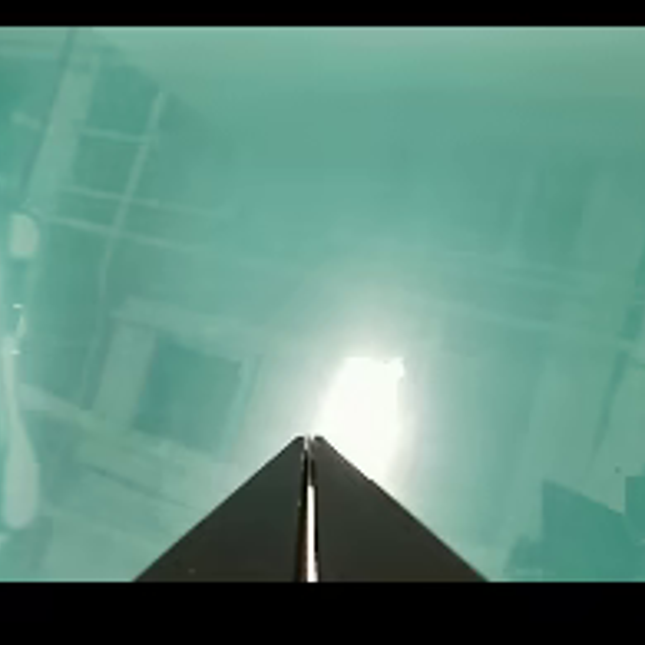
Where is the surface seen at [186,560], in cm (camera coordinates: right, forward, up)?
(-1.9, 10.6, -3.4)

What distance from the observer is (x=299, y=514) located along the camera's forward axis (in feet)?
0.412

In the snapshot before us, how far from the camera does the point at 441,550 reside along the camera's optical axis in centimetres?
11.5

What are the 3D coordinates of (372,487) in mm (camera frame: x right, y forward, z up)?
(9, 139, -30)

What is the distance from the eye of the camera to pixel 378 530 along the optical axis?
121mm

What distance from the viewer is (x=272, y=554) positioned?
110 mm

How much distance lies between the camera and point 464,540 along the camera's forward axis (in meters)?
0.345

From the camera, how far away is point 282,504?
0.129 metres

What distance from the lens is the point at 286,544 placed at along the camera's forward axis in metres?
0.114

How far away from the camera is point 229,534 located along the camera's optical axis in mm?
116

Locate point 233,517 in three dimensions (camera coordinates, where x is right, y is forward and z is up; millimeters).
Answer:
(-15, 122, -32)

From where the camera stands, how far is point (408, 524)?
0.124 metres
